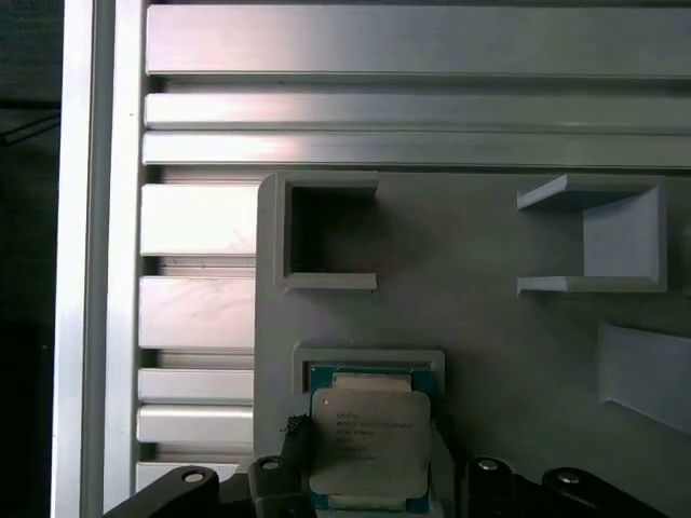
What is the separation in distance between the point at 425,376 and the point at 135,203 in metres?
0.141

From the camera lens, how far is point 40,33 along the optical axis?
1.063 metres

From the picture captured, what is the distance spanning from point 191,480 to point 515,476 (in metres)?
0.082

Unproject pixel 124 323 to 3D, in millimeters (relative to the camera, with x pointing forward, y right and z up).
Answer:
(183, -94, -26)

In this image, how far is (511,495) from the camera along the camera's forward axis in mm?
96

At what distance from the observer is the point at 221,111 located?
0.186 m

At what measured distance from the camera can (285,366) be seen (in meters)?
0.174

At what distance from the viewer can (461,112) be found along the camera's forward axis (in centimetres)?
18.5

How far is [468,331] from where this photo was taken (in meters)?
0.175

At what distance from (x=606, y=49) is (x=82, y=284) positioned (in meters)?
0.249

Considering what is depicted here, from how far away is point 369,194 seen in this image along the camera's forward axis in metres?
0.154

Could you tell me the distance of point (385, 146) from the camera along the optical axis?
184 millimetres

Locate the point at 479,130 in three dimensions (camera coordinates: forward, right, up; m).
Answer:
(0.185, 0.059, 0.058)

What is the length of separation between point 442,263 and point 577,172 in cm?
7.2

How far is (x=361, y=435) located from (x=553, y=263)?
0.103 metres

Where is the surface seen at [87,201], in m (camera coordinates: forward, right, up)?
(0.184, -0.111, 0.027)

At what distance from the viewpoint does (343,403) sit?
15.3cm

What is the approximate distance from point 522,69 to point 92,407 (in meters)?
0.237

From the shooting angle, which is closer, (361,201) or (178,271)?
(361,201)
